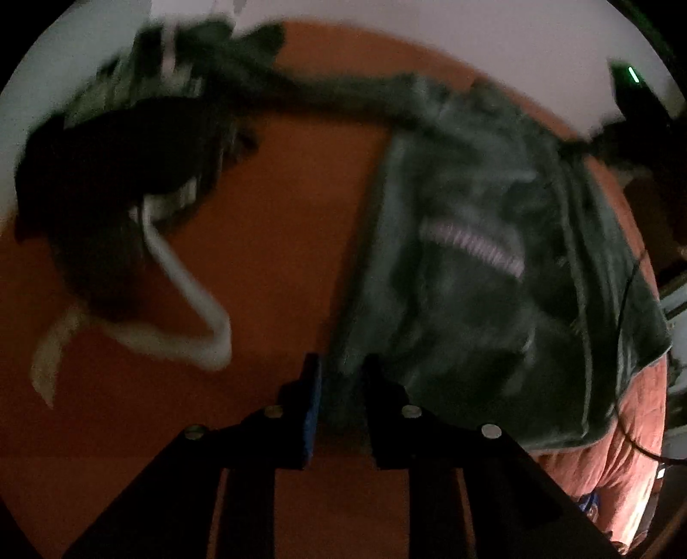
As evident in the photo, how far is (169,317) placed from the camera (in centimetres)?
18.1

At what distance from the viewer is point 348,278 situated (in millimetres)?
206

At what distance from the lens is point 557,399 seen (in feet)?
0.57

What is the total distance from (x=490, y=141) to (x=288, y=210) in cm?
32.5

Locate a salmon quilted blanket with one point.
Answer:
[641, 408]

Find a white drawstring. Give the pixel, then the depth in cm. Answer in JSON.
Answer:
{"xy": [184, 278], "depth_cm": 17.9}

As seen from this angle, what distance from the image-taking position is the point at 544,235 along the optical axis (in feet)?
0.81

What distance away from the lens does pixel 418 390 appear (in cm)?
17.2

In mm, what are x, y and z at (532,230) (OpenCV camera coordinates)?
(224, -69, 247)

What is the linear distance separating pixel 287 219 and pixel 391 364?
148 mm

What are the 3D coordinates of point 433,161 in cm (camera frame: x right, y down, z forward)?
(9.9, -13.7, 25.0)

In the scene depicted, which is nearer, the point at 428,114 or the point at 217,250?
the point at 217,250

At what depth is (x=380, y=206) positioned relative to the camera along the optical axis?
0.22 m

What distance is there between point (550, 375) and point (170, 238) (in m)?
0.37

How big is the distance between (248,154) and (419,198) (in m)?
0.19

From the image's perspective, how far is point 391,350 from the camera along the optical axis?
0.18m

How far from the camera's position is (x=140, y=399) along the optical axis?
15.5cm

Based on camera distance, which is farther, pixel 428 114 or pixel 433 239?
pixel 428 114

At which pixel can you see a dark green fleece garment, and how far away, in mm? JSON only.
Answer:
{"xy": [472, 266], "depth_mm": 196}

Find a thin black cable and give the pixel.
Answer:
[622, 307]
